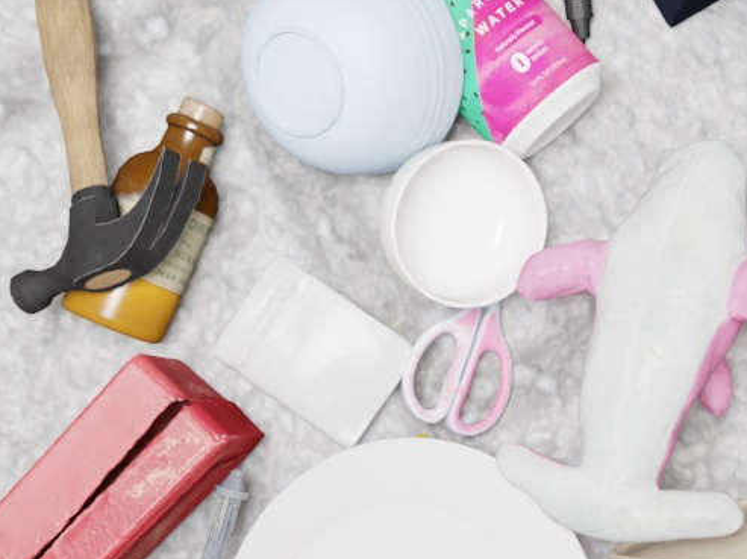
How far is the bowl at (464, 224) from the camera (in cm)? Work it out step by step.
Opposite edges: (463, 140), (463, 309)
True size ≈ 10.6 cm
Size in pixels = 309 − 140 = 169 px
Focal length ≈ 1390 px
Depth = focal length × true size / size in pixels = 1390 × 10.6 / 169 = 87.2 cm
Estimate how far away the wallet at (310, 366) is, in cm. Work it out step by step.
Opposite edges: (243, 301), (387, 400)
True size ≈ 11.4 cm
Size in pixels = √((387 − 243)² + (400 − 301)²) = 175 px
Depth = focal length × true size / size in pixels = 1390 × 11.4 / 175 = 90.5 cm
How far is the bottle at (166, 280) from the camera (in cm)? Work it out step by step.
Opposite edges: (207, 104), (111, 331)
True size ≈ 15.9 cm
Size in pixels = √((207 − 111)² + (331 − 104)²) = 246 px
Depth = focal length × true size / size in pixels = 1390 × 15.9 / 246 = 89.8 cm
